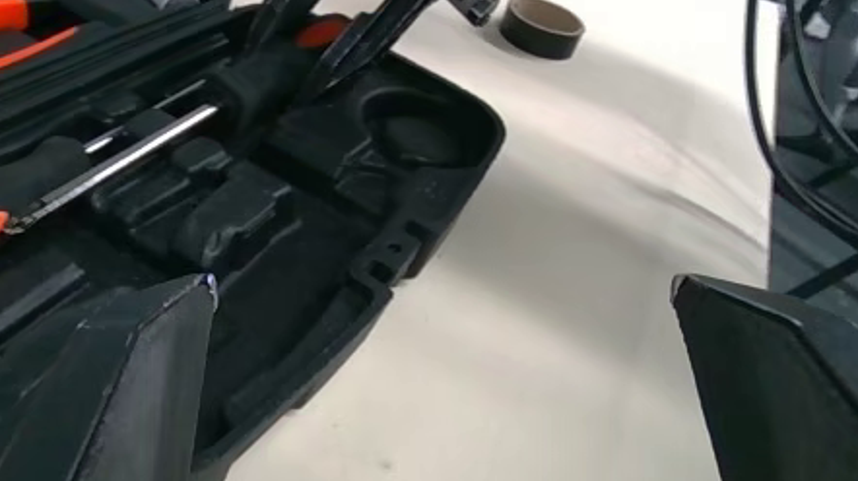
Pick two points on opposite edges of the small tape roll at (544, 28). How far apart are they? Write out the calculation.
Actual span ≈ 4.8 cm
Edge pixels: (503, 15), (578, 40)
Apparent span = √((578 - 503)² + (40 - 15)²) = 79 px
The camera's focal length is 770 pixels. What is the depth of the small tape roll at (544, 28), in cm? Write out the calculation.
Distance from the camera = focal length × actual span / apparent span = 770 × 4.8 / 79 = 46.8 cm
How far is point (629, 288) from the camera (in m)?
0.315
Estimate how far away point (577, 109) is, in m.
0.422
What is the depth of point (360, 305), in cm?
23.9
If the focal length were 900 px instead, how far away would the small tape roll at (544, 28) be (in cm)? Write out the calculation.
Distance from the camera = focal length × actual span / apparent span = 900 × 4.8 / 79 = 54.7 cm
